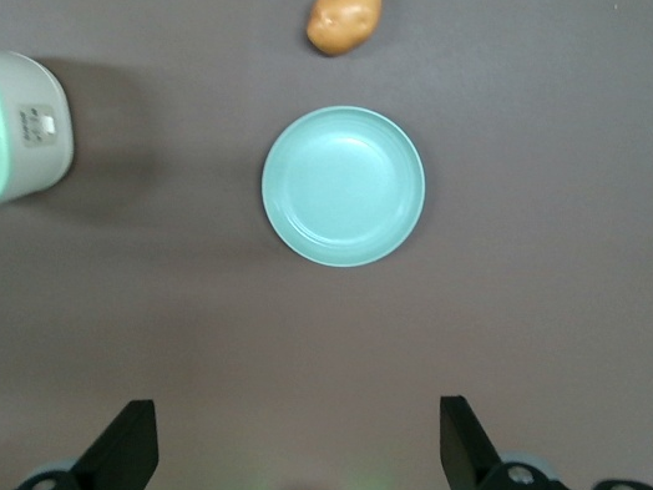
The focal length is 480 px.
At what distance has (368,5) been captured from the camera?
50.4cm

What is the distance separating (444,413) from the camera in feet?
0.440

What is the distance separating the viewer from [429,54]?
1.846 ft

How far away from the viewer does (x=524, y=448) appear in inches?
28.11

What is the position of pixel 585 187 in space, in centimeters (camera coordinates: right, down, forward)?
(33.2, -7.4, 60.6)

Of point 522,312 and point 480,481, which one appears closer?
point 480,481

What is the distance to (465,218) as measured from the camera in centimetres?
61.8

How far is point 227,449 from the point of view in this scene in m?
0.716

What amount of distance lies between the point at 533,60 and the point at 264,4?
0.327 metres

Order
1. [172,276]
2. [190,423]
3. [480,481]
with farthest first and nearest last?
[190,423], [172,276], [480,481]

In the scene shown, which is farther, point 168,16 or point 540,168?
point 540,168

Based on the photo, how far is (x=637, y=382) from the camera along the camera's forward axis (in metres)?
0.684

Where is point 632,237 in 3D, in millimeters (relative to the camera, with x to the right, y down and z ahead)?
(404, -10, 624)

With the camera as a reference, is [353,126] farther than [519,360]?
No

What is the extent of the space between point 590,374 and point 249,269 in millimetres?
502

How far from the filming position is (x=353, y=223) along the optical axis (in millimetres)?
612

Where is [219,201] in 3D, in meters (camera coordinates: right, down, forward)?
(-0.136, -0.056, 0.614)

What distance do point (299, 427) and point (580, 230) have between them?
1.557ft

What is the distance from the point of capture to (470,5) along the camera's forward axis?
547 millimetres

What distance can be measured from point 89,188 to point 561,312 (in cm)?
64.7

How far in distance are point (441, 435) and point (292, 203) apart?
0.481 m

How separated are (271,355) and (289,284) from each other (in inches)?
4.28

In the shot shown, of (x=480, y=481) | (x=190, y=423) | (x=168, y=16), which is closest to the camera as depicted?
(x=480, y=481)
